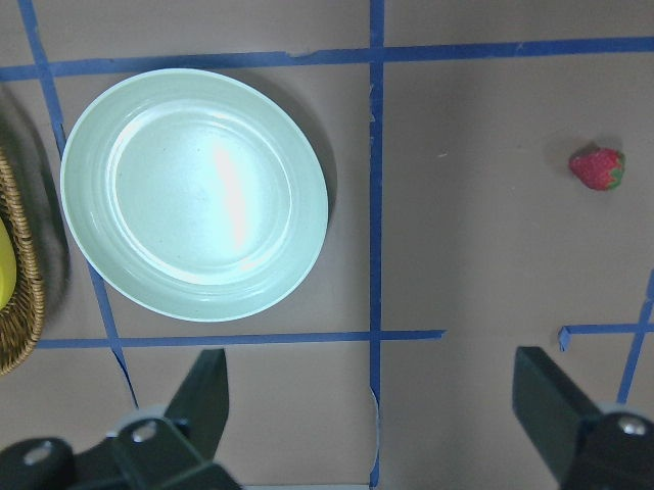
Operator: Need to know: does aligning with the strawberry seen at x=598, y=168 require a leftward move of the jaws? Yes or no?
Robot: no
Operator: Which vertical adjustment, up or down in the camera picture, aims the jaws straight at the strawberry seen at x=598, y=168?
Robot: up
Operator: Moving forward 10 cm along where it's aimed, does the hand stay short of the strawberry seen at x=598, y=168? Yes or no?
Robot: yes
